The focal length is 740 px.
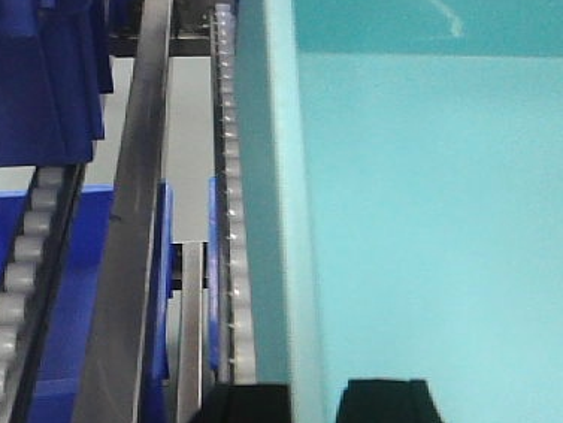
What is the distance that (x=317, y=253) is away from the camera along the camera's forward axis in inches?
8.58

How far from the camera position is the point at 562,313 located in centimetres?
20.7

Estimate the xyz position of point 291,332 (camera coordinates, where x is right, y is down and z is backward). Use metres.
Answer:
(0.002, 0.018, -0.107)

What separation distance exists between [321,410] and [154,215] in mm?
563

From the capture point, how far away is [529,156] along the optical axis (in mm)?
222

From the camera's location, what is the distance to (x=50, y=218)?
2.271 ft

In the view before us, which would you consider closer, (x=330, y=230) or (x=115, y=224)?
(x=330, y=230)

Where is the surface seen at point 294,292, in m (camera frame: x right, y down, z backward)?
(0.002, 0.012, -0.112)

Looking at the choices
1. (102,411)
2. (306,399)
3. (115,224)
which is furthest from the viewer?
(115,224)

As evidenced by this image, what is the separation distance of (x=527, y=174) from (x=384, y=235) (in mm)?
47

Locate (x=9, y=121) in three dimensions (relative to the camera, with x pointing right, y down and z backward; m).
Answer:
(-0.252, -0.083, -0.697)

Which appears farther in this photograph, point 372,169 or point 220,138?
point 220,138

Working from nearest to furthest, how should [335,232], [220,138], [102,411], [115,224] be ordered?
[335,232] → [102,411] → [115,224] → [220,138]

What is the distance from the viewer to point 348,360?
0.202 meters

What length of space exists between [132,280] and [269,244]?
0.417 meters

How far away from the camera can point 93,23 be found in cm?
72.5

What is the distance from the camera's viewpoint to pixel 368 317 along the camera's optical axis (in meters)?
0.208

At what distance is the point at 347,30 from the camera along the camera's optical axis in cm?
23.9

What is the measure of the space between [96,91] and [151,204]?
0.159 m

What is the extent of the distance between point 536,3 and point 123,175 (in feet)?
1.705

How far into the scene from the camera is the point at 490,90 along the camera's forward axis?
0.767ft

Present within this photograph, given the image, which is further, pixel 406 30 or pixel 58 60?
pixel 58 60

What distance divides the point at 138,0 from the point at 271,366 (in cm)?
88.3
